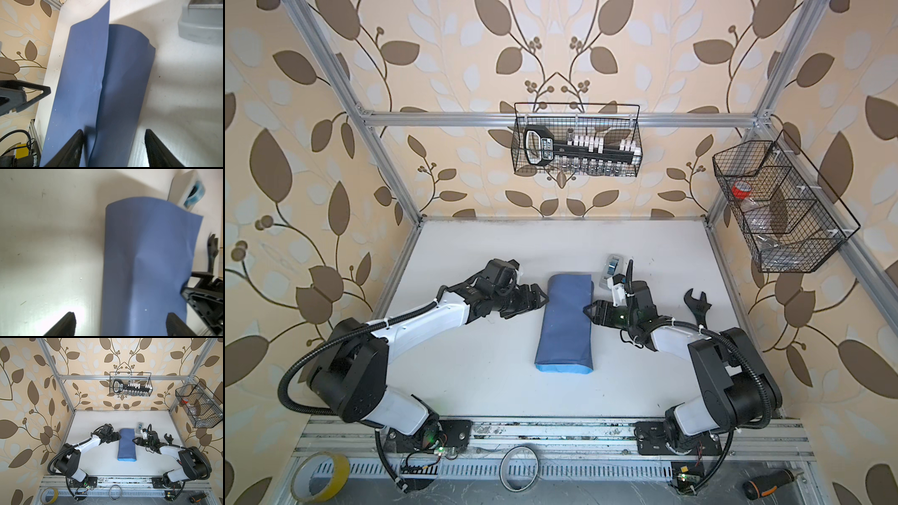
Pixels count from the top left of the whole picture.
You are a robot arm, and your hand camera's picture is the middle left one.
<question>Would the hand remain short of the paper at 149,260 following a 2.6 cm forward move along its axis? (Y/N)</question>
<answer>Y</answer>
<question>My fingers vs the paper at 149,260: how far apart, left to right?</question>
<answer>right 0.035 m</answer>
